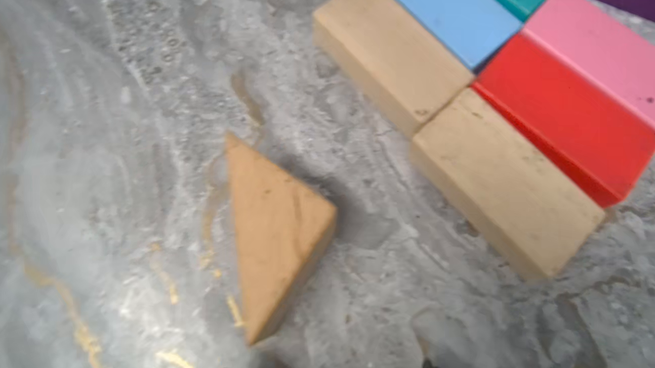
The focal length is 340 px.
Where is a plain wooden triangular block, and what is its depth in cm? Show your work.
Location: (282, 215)
Endpoints: (236, 238), (334, 228)
Span in pixels = √((334 − 236)² + (238 − 228)²) = 99 px
Actual span ≈ 2.8 cm
Depth = focal length × actual span ÷ span in pixels = 340 × 2.8 ÷ 99 = 9.6 cm
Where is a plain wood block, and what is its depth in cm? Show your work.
Location: (528, 209)
Endpoints: (469, 221), (537, 150)
Span in pixels = √((537 − 469)² + (221 − 150)²) = 98 px
Actual span ≈ 3.3 cm
Depth = focal length × actual span ÷ span in pixels = 340 × 3.3 ÷ 98 = 11.4 cm
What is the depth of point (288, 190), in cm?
10.1
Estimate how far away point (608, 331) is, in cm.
11.4
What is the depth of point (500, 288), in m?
0.117
